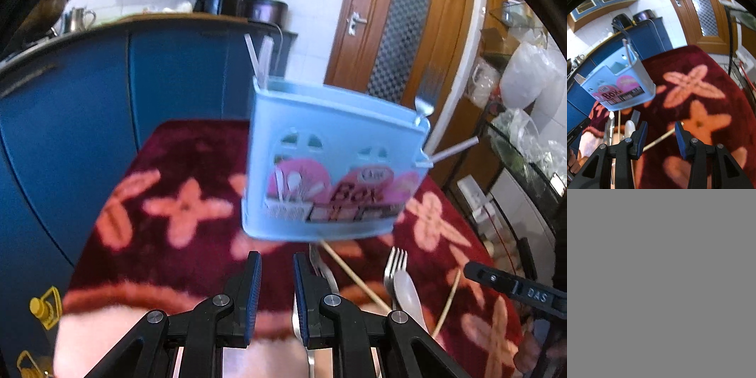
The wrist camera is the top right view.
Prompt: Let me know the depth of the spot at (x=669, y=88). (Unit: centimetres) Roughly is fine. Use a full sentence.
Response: In camera coordinates, the spot at (x=669, y=88) has a depth of 23 centimetres.

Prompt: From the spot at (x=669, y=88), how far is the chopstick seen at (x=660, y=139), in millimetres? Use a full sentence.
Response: Between the spot at (x=669, y=88) and the chopstick seen at (x=660, y=139), the distance is 131 millimetres.

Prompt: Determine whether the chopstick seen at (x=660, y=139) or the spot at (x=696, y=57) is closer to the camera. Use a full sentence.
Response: Looking at the chopstick seen at (x=660, y=139) and the spot at (x=696, y=57), what sits nearer the lens is the chopstick seen at (x=660, y=139).

